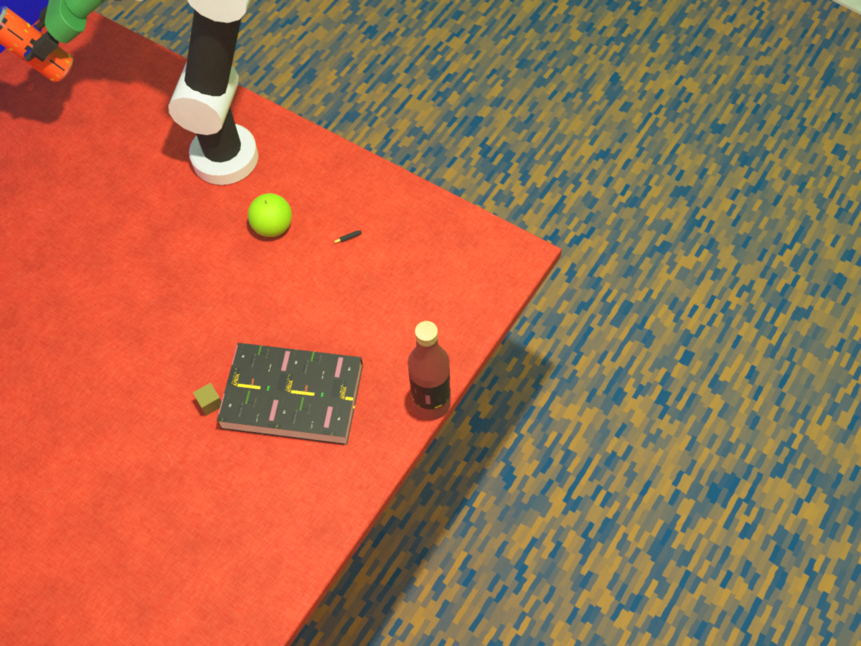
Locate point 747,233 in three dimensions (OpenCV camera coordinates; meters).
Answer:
(0.792, -0.223, 2.492)

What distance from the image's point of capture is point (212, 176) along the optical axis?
174.7 cm

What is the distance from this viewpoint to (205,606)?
1407mm

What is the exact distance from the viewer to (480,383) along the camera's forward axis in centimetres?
231.2

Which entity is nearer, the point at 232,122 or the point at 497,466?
the point at 232,122

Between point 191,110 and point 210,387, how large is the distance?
450 mm

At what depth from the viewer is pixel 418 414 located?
153.5cm

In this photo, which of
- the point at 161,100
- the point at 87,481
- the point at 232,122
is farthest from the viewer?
the point at 161,100

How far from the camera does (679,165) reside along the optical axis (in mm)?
2601

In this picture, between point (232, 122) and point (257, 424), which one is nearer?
point (257, 424)

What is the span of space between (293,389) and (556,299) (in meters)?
1.03

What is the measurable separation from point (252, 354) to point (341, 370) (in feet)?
0.47

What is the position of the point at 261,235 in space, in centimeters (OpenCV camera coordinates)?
(-28.5, -14.8, 168.7)

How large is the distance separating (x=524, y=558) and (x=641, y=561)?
24.5cm

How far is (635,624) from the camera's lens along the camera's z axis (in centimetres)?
203.7

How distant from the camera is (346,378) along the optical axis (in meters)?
1.54

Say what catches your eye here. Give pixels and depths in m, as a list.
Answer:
- cube [208, 399]: 1.531 m
- plug [348, 236]: 1.696 m

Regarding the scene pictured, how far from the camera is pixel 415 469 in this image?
2.21 metres
